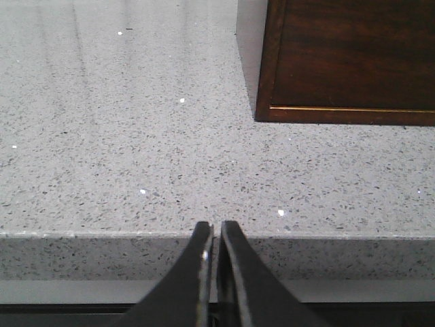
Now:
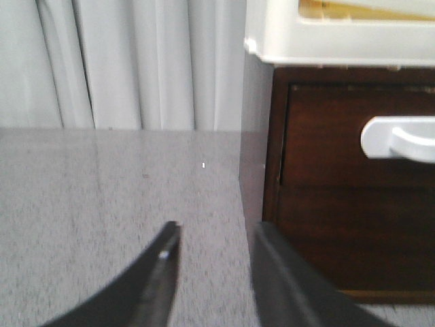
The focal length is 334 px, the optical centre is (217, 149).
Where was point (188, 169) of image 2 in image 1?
[178, 26]
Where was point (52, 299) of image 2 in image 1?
[24, 113]
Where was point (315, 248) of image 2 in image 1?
[325, 53]
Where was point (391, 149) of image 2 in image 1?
out of view
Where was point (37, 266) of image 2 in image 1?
[6, 89]
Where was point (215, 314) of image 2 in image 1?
[208, 128]
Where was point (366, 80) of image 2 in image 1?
out of view
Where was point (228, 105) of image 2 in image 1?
out of view
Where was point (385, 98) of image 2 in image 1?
out of view
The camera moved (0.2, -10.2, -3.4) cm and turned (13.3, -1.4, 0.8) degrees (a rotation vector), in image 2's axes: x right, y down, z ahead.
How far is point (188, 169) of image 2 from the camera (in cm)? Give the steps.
In image 1: (178, 26)
Lens distortion: small
Without the rotation = (178, 26) rotated by (-13.3, 1.4, -0.8) degrees = (187, 109)
Parallax in y = 109 − 169 = -60 px
Pixels from centre = 109 − 149 = -40 px
Depth = (focal length × move down − pixels from centre × move ahead) ÷ parallax = (334 × (-10.2) − (-40) × (-3.4)) ÷ (-60) = (-3406.8 − 136) ÷ (-60) = -3542.8 ÷ (-60) = 59.0 cm
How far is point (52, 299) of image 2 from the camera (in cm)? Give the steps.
In image 1: (24, 113)
Lens distortion: small
Without the rotation = (24, 113) rotated by (-13.3, 1.4, -0.8) degrees = (34, 193)
Parallax in y = 193 − 299 = -106 px
Pixels from centre = 193 − 149 = 44 px
Depth = (focal length × move down − pixels from centre × move ahead) ÷ parallax = (334 × (-10.2) − 44 × (-3.4)) ÷ (-106) = (-3406.8 − (-149.6)) ÷ (-106) = -3257.2 ÷ (-106) = 30.7 cm
